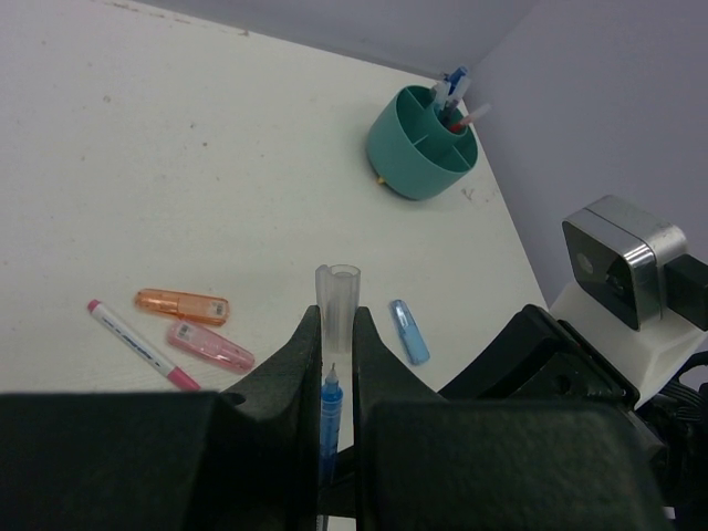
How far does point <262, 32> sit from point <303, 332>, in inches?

Straight line: 27.0 in.

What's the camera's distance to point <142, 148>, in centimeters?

Maybe 46.3 cm.

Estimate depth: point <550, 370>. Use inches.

I'd say 6.8 in.

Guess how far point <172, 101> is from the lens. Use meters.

Its depth is about 0.507 m.

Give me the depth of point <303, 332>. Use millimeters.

Close to 122 mm.

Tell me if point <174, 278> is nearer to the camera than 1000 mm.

Yes

